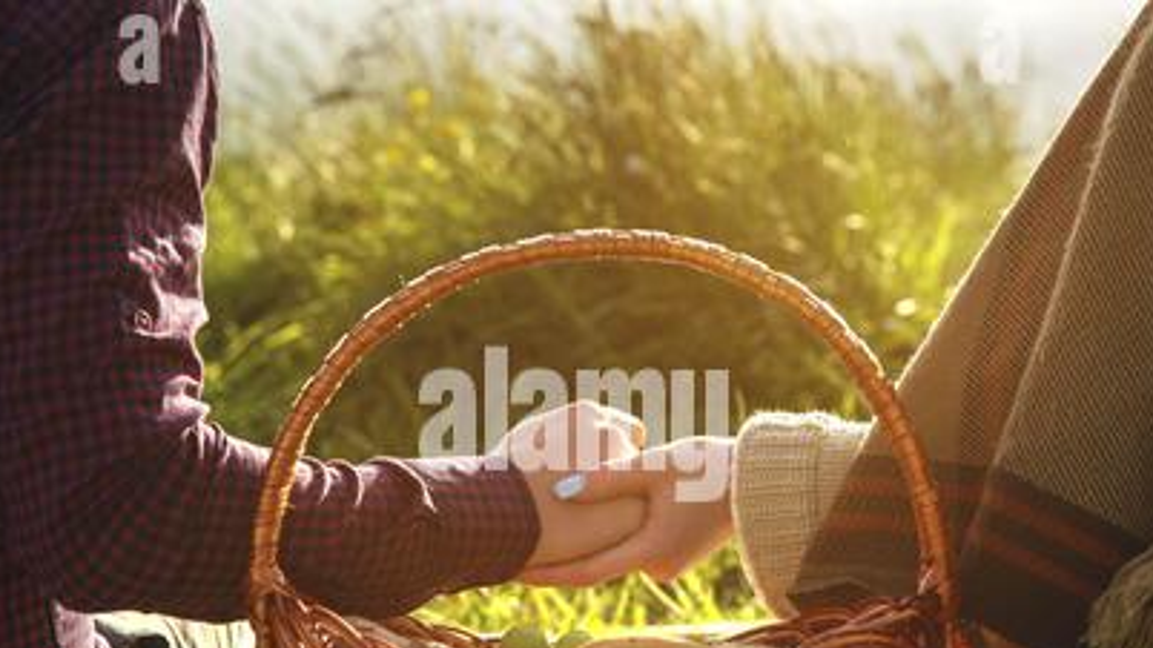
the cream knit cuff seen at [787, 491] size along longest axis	0.4 ft
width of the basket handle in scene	1.0 ft
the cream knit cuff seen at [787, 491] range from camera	6.5 ft
